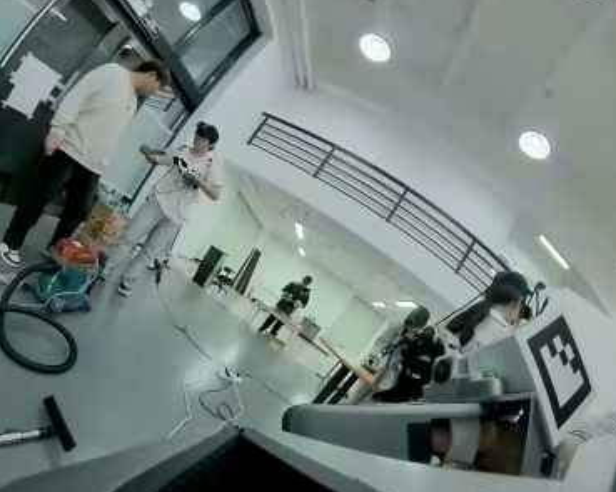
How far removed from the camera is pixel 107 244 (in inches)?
109.23

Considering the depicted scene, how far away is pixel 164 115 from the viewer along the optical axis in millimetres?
3433

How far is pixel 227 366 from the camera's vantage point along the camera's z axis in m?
2.047

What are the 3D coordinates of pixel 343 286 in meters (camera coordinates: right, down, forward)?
(1.008, 1.105, 7.244)

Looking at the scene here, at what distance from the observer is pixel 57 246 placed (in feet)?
3.192

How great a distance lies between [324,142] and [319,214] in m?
1.439

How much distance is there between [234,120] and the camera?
4496mm

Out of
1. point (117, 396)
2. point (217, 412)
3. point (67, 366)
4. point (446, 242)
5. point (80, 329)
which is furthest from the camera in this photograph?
point (446, 242)

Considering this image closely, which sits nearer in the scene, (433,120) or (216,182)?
(216,182)

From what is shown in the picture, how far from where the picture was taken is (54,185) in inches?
46.45

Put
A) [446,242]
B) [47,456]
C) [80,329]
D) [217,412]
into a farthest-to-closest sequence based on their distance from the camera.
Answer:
1. [446,242]
2. [217,412]
3. [80,329]
4. [47,456]

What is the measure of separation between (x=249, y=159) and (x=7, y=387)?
16.616 ft

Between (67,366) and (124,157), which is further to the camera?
(124,157)

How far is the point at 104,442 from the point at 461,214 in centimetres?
557.3

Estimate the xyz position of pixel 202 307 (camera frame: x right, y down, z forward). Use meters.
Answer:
(-1.532, 0.884, 3.404)

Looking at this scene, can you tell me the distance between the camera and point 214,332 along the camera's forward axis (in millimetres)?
2691

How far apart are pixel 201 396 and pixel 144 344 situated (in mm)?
560

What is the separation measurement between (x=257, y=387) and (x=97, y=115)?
256.2 centimetres

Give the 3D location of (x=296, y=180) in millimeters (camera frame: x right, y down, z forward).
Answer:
(-193, -1212, 4821)

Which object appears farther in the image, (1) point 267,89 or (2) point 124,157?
(1) point 267,89

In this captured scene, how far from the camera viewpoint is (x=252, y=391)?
6.237 ft

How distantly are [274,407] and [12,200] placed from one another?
11.819 feet

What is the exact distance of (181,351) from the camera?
1.693 meters
